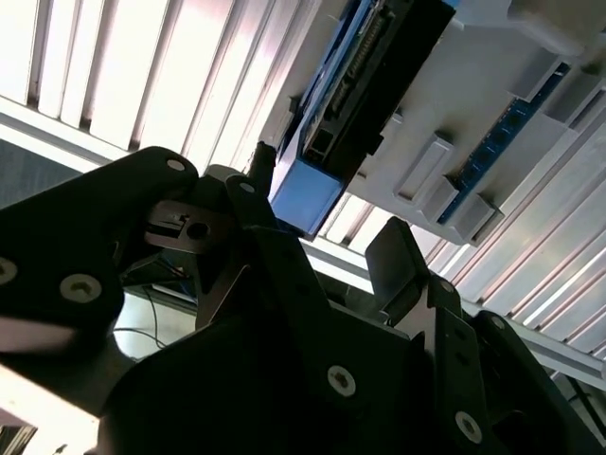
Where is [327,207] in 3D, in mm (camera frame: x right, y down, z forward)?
(10, -7, 149)

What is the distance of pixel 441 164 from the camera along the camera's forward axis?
0.947 ft

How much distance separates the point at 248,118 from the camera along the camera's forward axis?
291 mm

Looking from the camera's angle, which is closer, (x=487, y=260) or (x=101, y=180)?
(x=101, y=180)

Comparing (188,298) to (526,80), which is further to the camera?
(188,298)

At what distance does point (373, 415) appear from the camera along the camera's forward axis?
2.58 inches

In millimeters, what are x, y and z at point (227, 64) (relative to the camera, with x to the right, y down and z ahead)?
(-54, -117, 272)

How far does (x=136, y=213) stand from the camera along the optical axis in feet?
0.282

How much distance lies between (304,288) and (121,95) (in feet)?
0.887

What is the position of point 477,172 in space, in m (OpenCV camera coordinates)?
(0.131, -0.040, 0.278)

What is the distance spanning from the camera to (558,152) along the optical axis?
298 mm

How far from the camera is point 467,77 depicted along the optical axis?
0.871ft

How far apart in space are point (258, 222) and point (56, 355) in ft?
0.174

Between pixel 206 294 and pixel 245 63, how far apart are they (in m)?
0.217

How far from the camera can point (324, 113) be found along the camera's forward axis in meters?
0.137

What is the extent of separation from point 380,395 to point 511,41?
0.903ft

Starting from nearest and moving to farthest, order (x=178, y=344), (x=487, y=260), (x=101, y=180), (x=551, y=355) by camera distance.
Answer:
(x=178, y=344)
(x=101, y=180)
(x=487, y=260)
(x=551, y=355)

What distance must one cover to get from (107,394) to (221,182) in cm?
6.8

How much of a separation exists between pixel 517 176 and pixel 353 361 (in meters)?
0.297

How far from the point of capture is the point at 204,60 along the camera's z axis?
0.885 feet

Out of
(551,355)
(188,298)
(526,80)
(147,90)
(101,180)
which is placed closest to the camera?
(101,180)

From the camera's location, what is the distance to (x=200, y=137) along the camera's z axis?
0.300 meters
